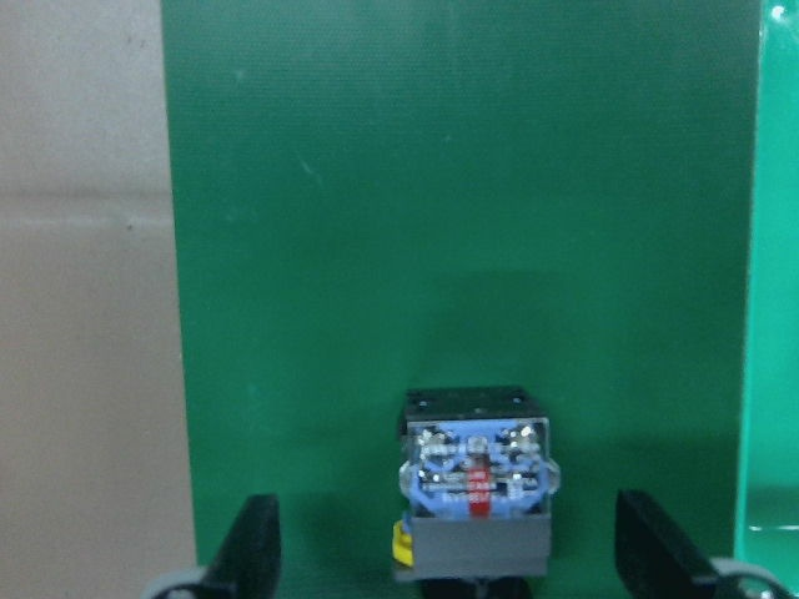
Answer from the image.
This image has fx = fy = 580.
**Question:** Give me the range from the camera to the point seen at (402, 544). Give it in m. Reply in plain English.
**Answer:** Relative to the camera, the point seen at (402, 544) sits at a depth of 0.15m.

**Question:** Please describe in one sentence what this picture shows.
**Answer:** A small block-shaped component with a clear front section, blue and red details inside, and a grey lower part rests on a dark green surface, with the dark tips of a gripper visible at the bottom edge.

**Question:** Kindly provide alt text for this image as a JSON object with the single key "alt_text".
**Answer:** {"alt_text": "A small component with a transparent section showing blue and red parts, on a green surface between two dark gripper fingertips."}

**Question:** Where does the point seen at (402, 544) sit, left or right, with respect to the gripper? Reply in plain English.
**Answer:** To reach the point seen at (402, 544), the hand has to go left.

